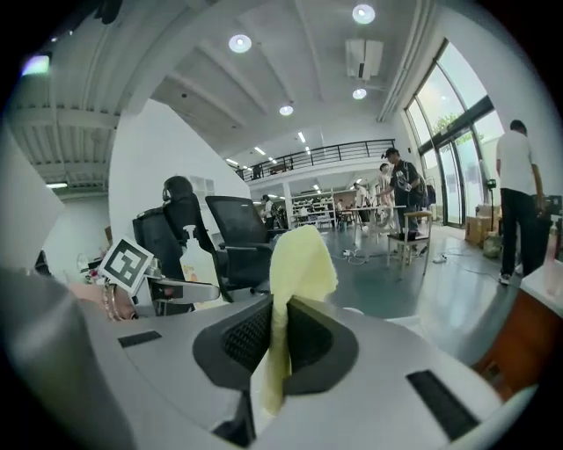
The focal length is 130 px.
**Between the spot at pixel [361, 129] and the spot at pixel [195, 163], which is nearer the lens?**
the spot at pixel [195, 163]

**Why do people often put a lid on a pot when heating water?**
A lid traps heat and steam, so the water boils sooner and less energy is used.

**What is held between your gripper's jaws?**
A pale yellow cloth is held between the jaws.

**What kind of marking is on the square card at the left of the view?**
A black-and-white fiducial marker pattern

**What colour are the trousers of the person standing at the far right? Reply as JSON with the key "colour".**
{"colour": "black"}

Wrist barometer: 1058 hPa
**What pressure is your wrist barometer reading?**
1058 hPa

